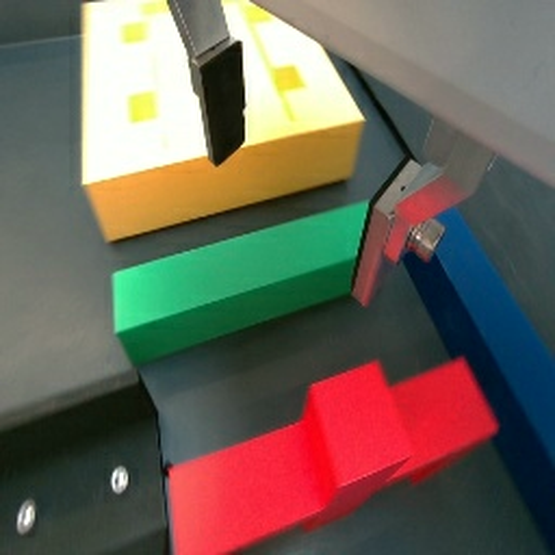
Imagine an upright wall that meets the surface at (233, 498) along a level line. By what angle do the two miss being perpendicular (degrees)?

Roughly 1°.

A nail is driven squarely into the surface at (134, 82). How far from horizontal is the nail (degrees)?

Roughly 89°.

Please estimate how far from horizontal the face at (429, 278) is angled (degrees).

Roughly 90°.

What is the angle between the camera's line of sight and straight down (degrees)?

Roughly 36°.

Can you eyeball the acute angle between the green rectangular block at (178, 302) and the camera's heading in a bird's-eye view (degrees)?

Roughly 68°.

